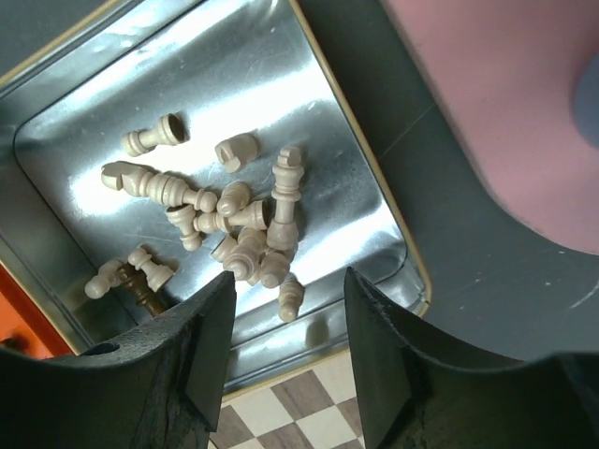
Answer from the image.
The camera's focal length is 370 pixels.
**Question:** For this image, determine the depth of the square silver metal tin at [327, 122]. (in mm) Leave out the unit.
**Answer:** 196

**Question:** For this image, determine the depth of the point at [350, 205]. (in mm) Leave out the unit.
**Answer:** 210

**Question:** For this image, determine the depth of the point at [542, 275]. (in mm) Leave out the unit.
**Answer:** 221

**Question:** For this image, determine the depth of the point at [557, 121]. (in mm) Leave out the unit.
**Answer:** 166

